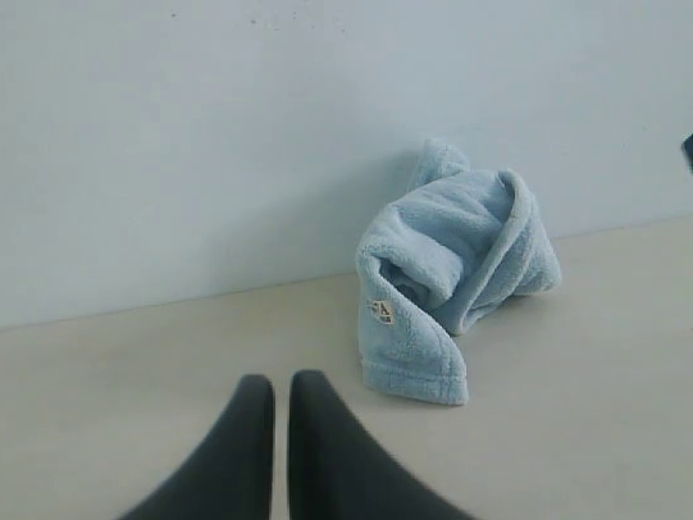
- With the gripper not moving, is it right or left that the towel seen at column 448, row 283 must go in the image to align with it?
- Left
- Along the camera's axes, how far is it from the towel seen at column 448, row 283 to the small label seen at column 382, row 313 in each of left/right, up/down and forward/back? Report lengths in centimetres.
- Left: 5.8 cm, then down: 2.3 cm, then back: 2.3 cm
